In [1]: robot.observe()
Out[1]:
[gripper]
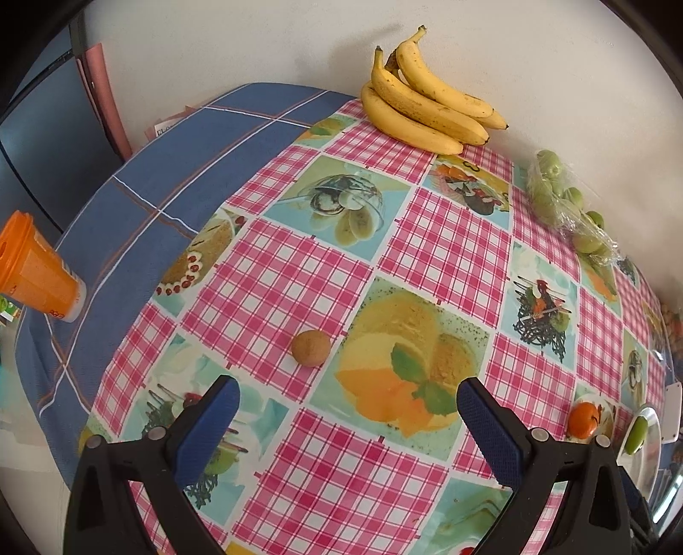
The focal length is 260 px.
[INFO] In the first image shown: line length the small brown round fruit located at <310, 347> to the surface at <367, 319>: 53 mm
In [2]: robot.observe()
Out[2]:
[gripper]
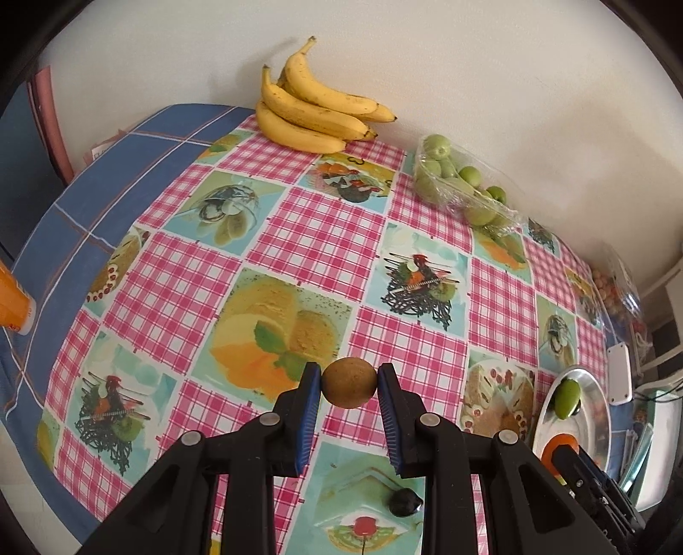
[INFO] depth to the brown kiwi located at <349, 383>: 111 mm
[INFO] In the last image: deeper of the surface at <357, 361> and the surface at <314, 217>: the surface at <314, 217>
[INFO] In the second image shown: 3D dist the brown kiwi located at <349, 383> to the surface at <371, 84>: 441 mm
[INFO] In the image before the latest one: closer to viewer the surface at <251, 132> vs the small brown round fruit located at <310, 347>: the small brown round fruit located at <310, 347>
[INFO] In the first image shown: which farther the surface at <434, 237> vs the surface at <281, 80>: the surface at <281, 80>
